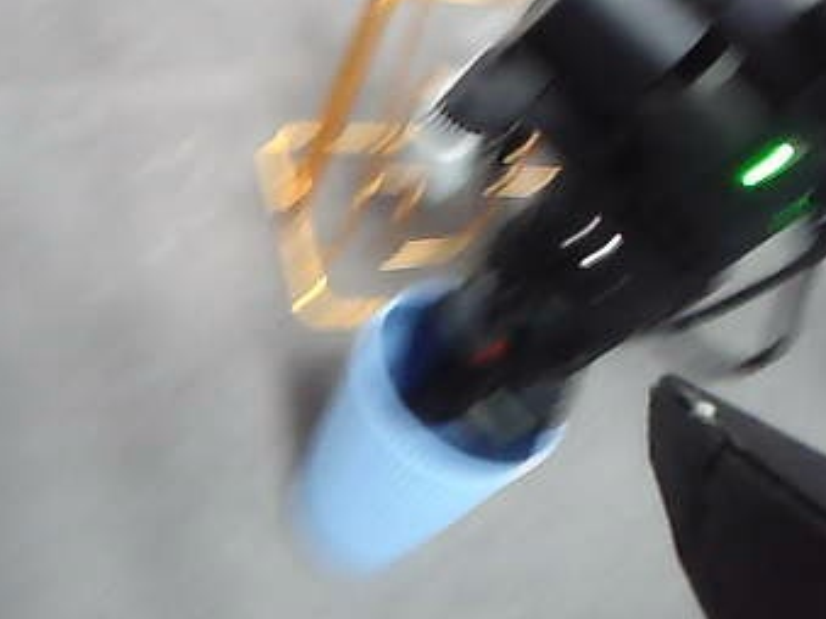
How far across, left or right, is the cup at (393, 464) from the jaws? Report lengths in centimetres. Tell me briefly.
Approximately 3 centimetres to the right.
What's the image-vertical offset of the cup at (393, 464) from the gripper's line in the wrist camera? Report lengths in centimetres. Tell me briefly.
15 centimetres down relative to the gripper axis.
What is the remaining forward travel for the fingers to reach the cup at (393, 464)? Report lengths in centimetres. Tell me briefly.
Still 21 centimetres.
